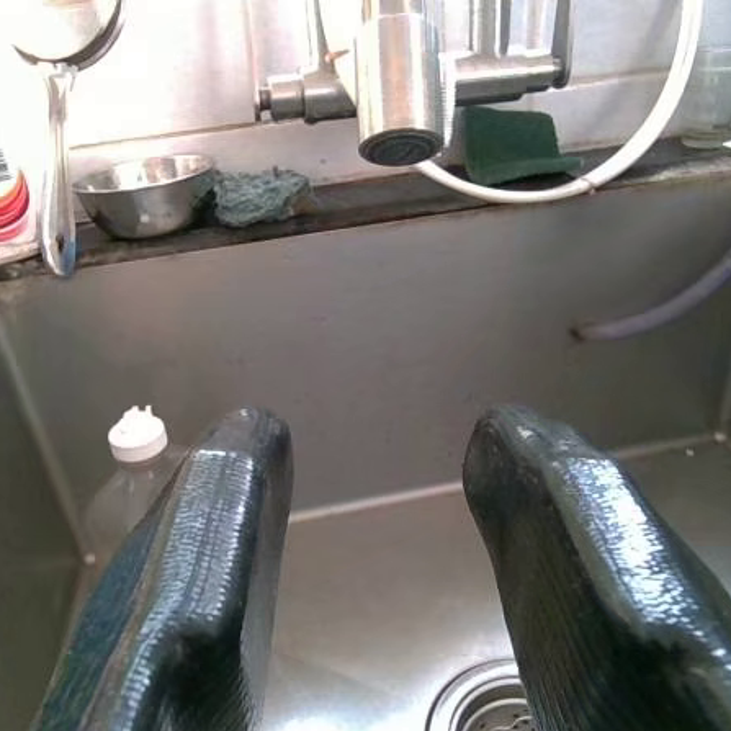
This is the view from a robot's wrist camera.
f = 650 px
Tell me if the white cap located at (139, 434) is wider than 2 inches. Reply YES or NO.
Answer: NO
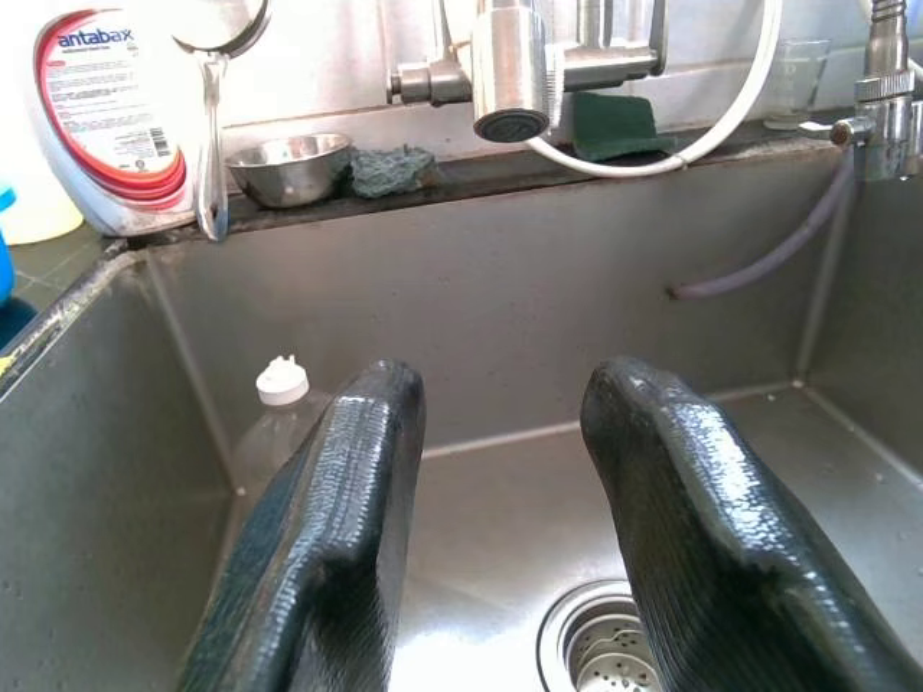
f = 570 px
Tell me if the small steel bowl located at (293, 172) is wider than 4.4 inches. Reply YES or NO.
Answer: NO
